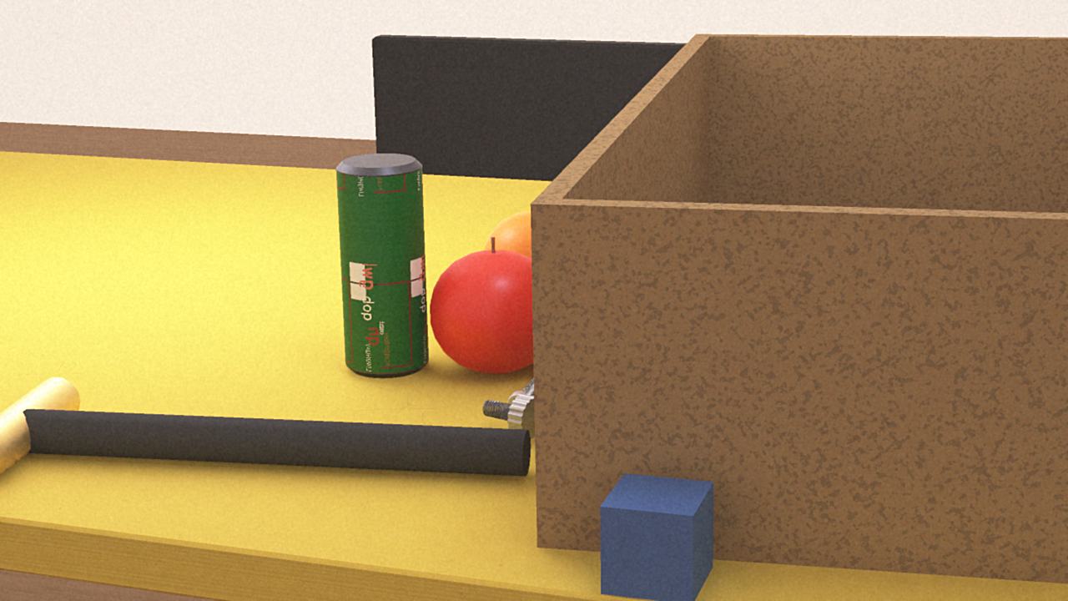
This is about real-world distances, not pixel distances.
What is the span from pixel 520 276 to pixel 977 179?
0.434 m

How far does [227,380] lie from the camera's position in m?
1.150

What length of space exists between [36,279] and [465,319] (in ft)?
1.452

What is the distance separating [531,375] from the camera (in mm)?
1149

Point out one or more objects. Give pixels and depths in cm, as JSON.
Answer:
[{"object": "block", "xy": [657, 537], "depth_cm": 81.9}, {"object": "hammer", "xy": [251, 438], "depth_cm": 99.0}]

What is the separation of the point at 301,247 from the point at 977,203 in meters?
0.532

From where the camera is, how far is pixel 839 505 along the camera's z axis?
2.788 feet

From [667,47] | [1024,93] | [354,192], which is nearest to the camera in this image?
[354,192]

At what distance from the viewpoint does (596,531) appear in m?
0.879

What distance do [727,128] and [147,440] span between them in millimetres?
582

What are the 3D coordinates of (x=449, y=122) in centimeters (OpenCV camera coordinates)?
(-12.4, -26.1, 268.8)

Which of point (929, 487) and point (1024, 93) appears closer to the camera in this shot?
point (929, 487)

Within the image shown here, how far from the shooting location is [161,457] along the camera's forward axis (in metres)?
1.006

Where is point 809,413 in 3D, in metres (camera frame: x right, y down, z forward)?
(0.126, 0.052, 0.841)

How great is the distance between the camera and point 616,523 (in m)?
0.824

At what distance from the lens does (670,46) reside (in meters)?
2.549

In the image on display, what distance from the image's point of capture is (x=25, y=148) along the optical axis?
6021 millimetres

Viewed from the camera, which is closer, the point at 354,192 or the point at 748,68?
the point at 354,192
